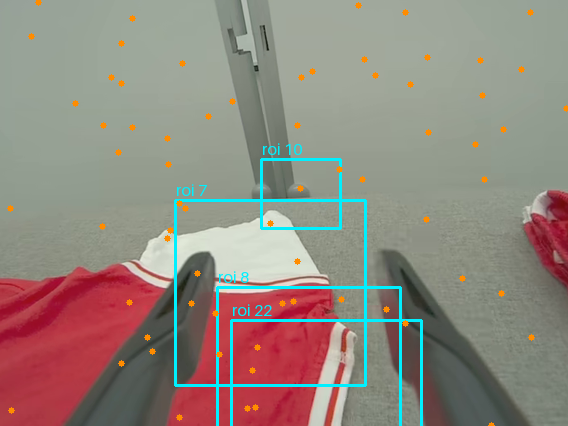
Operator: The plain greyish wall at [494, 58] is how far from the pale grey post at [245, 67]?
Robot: About 36.2 cm
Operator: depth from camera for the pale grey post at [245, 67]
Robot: About 65.8 cm
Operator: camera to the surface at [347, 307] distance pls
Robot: About 26.6 cm
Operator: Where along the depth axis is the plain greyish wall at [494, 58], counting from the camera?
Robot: About 57.3 cm
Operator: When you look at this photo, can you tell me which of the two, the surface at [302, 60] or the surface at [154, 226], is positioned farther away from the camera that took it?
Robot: The surface at [302, 60]
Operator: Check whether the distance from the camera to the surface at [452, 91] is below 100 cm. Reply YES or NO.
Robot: YES
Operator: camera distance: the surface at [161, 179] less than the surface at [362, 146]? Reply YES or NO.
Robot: NO
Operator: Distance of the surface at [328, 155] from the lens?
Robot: About 69.6 cm
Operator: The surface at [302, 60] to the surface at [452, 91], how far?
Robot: About 22.6 cm
